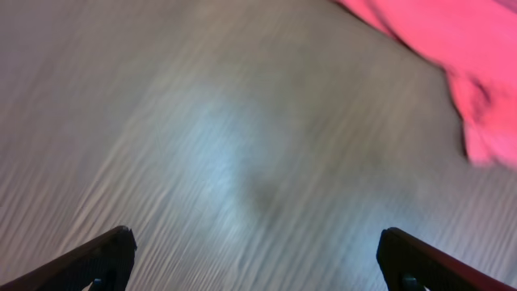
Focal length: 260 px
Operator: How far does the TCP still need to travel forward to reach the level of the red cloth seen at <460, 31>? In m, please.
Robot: 0.198 m from the fingertips.
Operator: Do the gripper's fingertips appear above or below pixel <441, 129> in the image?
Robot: The gripper's fingertips appear below pixel <441, 129> in the image.
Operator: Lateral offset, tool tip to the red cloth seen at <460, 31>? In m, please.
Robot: I'd say 0.193 m right.
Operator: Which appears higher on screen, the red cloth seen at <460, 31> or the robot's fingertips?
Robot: The red cloth seen at <460, 31> is higher in the image.
